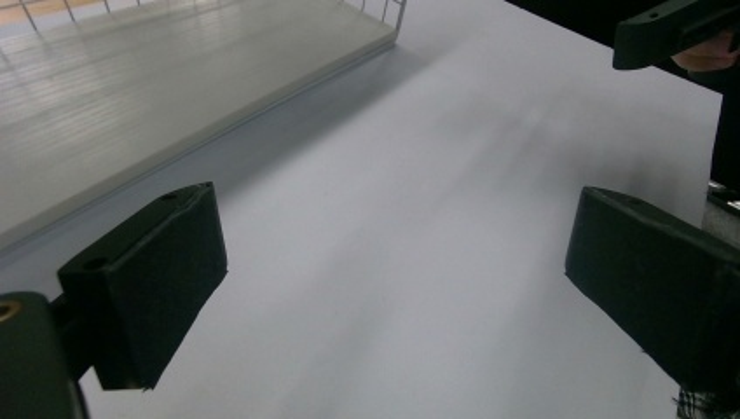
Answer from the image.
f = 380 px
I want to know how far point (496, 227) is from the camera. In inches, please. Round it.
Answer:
10 inches.
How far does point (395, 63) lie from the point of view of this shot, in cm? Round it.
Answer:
35 centimetres.
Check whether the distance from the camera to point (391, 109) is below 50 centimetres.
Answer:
Yes.
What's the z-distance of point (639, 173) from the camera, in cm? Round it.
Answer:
31 centimetres.
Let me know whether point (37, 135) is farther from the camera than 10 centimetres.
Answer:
Yes.
